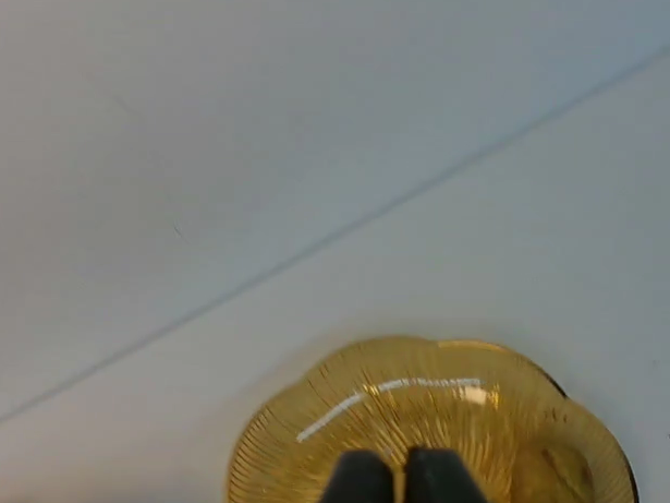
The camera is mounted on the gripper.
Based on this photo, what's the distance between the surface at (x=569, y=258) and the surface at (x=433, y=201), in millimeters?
112
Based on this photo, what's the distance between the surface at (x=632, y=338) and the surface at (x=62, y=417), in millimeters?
391
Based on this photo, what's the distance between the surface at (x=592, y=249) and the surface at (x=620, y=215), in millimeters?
40
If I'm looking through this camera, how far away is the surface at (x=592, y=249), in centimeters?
71.9
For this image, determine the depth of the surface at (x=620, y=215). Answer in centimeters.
73.6
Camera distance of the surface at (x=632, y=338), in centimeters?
67.3
